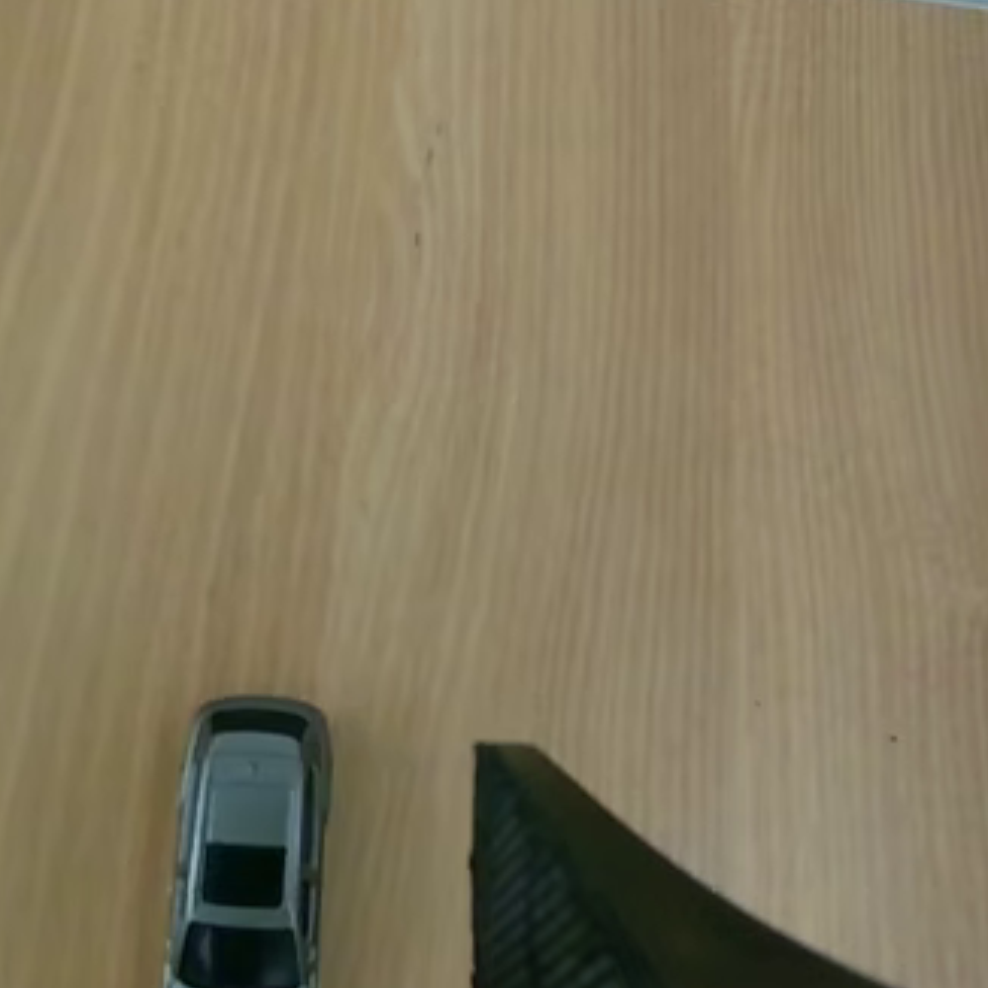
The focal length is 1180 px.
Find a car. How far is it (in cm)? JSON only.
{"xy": [247, 934], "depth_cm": 19.4}
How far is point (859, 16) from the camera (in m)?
0.299
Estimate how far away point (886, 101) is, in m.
0.291
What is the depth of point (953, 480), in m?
0.255
